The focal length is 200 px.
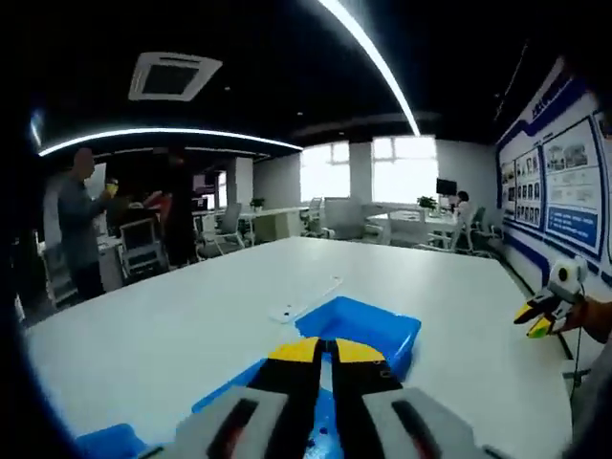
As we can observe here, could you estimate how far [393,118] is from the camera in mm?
3177

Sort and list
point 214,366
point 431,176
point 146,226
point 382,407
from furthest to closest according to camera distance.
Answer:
point 431,176, point 146,226, point 214,366, point 382,407

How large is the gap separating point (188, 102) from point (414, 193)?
4702 mm

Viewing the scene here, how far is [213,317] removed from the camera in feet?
1.269

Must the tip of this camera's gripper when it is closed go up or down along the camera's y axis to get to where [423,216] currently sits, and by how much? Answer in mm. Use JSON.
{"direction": "up", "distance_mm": 368}

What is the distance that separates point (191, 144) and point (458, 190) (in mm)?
6059

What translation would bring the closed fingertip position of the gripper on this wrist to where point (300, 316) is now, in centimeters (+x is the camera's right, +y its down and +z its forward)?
(-3.8, 9.2, 28.4)

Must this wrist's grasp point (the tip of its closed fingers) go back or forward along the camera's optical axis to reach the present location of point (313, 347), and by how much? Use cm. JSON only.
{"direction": "back", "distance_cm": 3.0}

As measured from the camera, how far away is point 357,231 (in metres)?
2.200

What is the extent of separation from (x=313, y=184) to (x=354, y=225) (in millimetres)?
3340

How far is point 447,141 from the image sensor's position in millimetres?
3427

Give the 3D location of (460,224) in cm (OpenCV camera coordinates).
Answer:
(113.1, -19.4, 133.6)

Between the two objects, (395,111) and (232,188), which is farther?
(232,188)

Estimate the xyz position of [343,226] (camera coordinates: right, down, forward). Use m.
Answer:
(0.257, -0.239, 2.171)

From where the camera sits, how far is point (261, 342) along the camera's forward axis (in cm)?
32.2

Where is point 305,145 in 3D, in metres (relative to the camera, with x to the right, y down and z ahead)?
(-0.376, -2.647, 4.734)

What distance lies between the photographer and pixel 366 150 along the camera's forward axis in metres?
4.432

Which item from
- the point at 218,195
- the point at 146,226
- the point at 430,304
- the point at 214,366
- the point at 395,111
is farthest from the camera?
the point at 218,195

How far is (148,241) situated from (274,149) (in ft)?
13.548

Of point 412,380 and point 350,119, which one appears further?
point 350,119

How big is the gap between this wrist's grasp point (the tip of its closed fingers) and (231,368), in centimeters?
23.0

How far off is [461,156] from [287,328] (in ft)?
16.080

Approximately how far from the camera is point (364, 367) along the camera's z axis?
0.074 metres

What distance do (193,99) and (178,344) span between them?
3.111m

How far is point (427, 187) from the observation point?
3.952m

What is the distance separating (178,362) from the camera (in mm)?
238

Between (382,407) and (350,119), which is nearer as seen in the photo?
(382,407)
